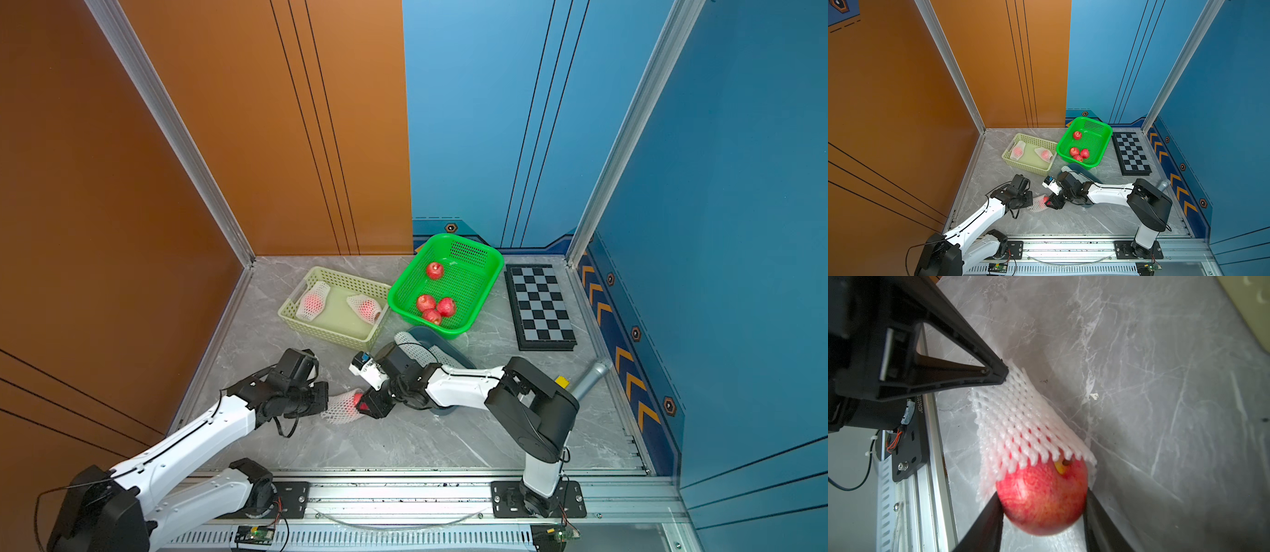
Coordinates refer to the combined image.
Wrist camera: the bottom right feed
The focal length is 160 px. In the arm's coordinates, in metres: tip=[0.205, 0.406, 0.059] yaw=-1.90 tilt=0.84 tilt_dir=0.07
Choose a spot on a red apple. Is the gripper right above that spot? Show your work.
Red apple: pixel (1043, 503)
Going straight down, the gripper lands at: (1045, 498)
Gap right in the picture ≈ 0.006 m
Gap up in the picture ≈ 0.002 m
Picture right, in the arm's axes = (cos(yaw), sin(yaw)) = (cos(-1.90), sin(-1.90)) = (-0.323, -0.946)
Picture up, in the arm's axes = (-sin(yaw), cos(yaw)) = (0.946, -0.323)
Move = gap right × picture right + gap up × picture up = 0.006 × (-0.323, -0.946) + 0.002 × (0.946, -0.323) = (0.000, -0.006) m
Target = tip + move = (0.205, 0.406) + (0.000, -0.006) = (0.205, 0.400) m
Distance to move = √(0.000² + (-0.006)²) = 0.006 m
Lined up (within 0.02 m)? 0.006 < 0.02, so yes
